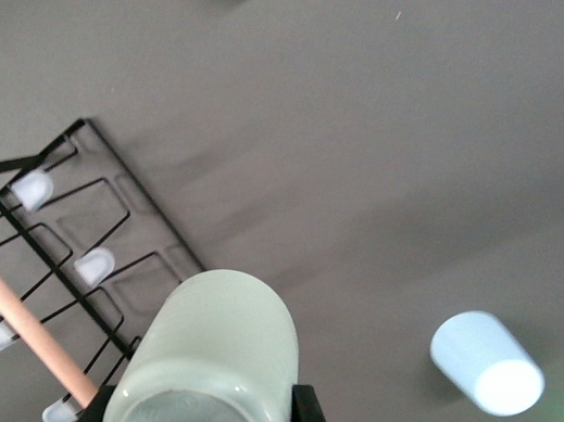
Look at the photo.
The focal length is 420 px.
depth to the mint green cup at [201, 396]	11.5 cm
Euclidean distance the mint green cup at [201, 396] to the light blue cup at [486, 362]	35.4 cm
the light blue cup at [486, 362] z distance from camera	37.1 cm
the light blue cup at [486, 362] - width	7.1 cm
